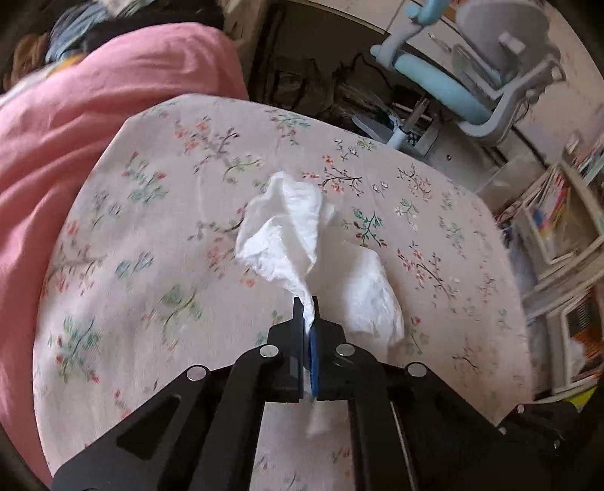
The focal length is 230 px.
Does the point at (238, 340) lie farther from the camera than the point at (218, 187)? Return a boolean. false
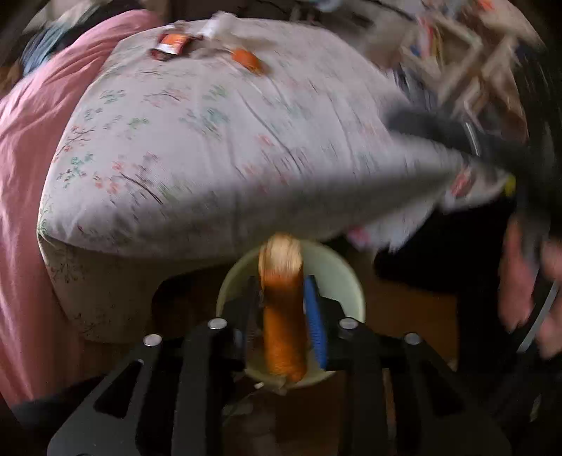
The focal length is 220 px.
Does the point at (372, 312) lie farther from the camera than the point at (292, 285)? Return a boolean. true
